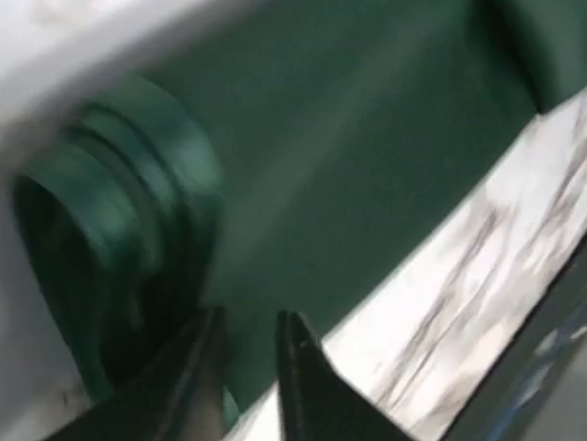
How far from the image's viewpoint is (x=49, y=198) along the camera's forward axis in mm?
114

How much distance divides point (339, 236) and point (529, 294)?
0.25 metres

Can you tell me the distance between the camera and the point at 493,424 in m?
0.43

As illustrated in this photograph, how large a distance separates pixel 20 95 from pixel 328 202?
0.07m

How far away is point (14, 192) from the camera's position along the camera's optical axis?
0.11 m

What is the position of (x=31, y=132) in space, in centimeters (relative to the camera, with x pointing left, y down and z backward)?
(4.0, -1.3, -11.6)

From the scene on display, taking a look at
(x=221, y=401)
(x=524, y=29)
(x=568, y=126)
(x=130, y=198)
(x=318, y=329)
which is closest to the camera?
(x=130, y=198)

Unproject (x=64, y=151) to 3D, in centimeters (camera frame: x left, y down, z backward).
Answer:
(3.4, -1.0, -11.2)

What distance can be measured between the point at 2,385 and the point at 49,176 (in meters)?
0.04

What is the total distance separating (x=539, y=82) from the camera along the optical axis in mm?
214

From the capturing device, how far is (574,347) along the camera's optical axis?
1.693 ft

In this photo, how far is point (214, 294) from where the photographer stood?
138 mm

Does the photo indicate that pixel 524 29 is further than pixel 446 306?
No

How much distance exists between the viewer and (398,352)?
27.4cm

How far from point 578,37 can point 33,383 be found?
6.90 inches

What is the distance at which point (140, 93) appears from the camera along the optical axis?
11.9 cm

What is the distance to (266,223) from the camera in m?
0.14

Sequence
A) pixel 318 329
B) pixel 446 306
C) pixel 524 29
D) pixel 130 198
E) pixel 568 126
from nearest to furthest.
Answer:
pixel 130 198 < pixel 318 329 < pixel 524 29 < pixel 446 306 < pixel 568 126

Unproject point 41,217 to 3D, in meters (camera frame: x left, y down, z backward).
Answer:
(0.039, 0.000, -0.115)

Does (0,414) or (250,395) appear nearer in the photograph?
(0,414)

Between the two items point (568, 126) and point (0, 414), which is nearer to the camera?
point (0, 414)

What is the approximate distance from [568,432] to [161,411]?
63.7cm

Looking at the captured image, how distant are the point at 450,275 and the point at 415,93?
0.412ft
